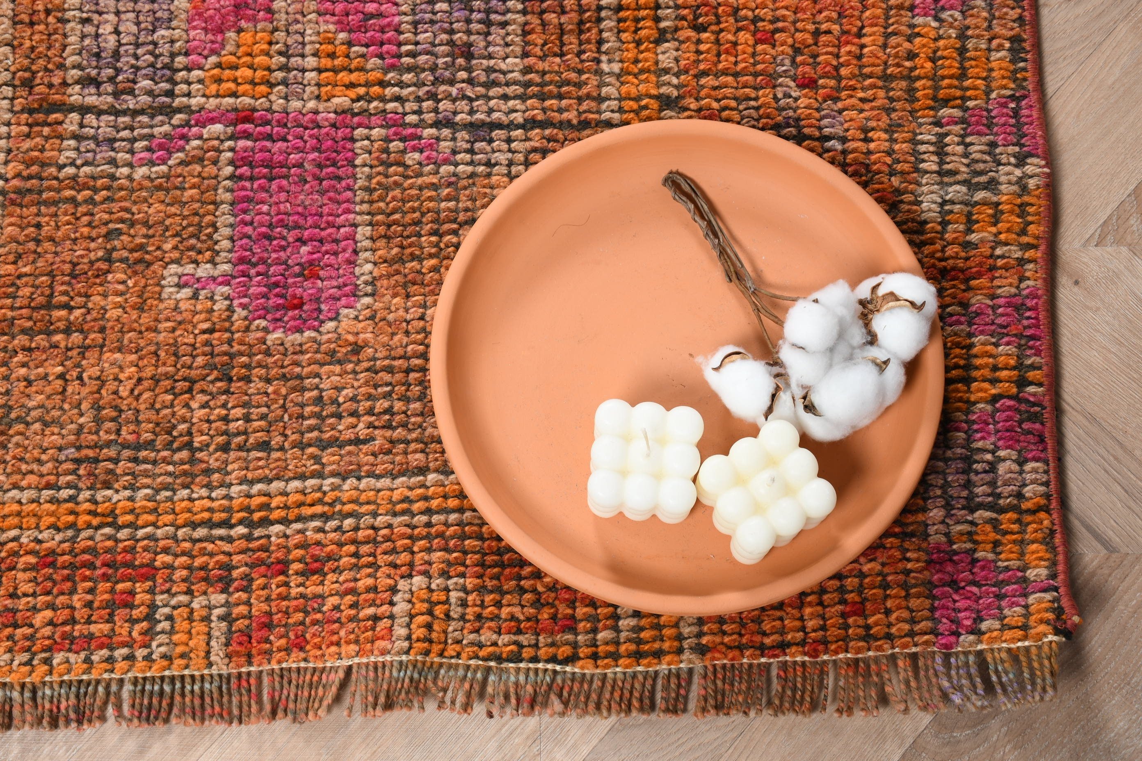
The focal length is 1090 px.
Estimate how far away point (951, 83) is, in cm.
67.7
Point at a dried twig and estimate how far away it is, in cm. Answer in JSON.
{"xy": [724, 251], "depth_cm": 62.2}
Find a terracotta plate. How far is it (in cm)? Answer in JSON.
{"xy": [640, 337], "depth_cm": 63.8}
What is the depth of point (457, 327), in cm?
62.7
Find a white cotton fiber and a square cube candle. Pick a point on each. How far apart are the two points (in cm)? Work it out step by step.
White cotton fiber: at (740, 383), depth ~ 58.2 cm
Square cube candle: at (764, 491), depth ~ 56.3 cm
Difference in the image plane ~ 5.6 cm
Depth difference = 58.2 - 56.3 = 1.9 cm
Straight-line distance = sqrt(difference in the image plane**2 + depth difference**2) = sqrt(5.6**2 + 1.9**2) = 5.9 cm
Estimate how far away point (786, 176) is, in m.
0.632
